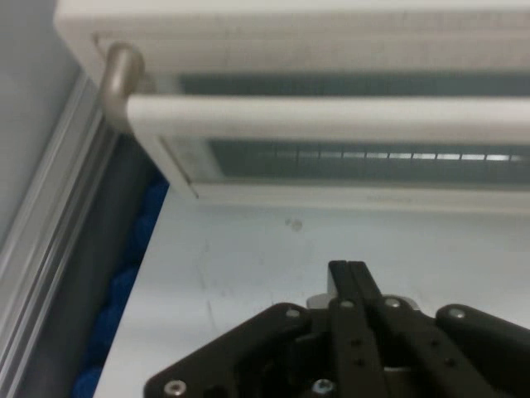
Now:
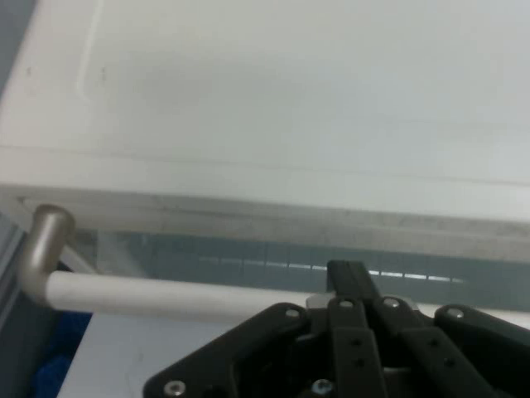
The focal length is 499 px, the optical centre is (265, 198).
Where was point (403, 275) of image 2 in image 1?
[460, 157]
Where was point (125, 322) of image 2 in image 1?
[191, 218]
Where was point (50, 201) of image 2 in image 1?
[121, 39]
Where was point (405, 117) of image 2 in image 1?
out of view
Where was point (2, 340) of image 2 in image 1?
[80, 250]
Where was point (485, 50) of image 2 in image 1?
out of view
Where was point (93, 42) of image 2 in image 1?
out of view
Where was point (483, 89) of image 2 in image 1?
out of view
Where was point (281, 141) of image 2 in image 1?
out of view
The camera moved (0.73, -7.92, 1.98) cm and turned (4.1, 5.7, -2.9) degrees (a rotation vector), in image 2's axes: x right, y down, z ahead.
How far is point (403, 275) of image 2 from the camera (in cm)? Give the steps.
Match in image 1: (460, 157)
Lens distortion: small
Corrected for the turn = (460, 157) rotated by (-4.1, -5.7, 2.9) degrees = (405, 202)
Disparity in y = 202 - 275 = -73 px
Pixels from centre = 202 - 198 = 4 px
Depth = (focal length × move down - pixels from centre × move ahead) / disparity = (499 × (-7.92) - 4 × 1.98) / (-73) = (-3952.08 - 7.92) / (-73) = -3960 / (-73) = 54.2 cm
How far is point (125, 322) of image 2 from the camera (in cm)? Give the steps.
Match in image 1: (191, 218)
Lens distortion: small
Corrected for the turn = (191, 218) rotated by (-4.1, -5.7, 2.9) degrees = (137, 250)
Disparity in y = 250 - 322 = -72 px
Pixels from centre = 250 - 198 = 52 px
Depth = (focal length × move down - pixels from centre × move ahead) / disparity = (499 × (-7.92) - 52 × 1.98) / (-72) = (-3952.08 - 102.96) / (-72) = -4055.04 / (-72) = 56.3 cm
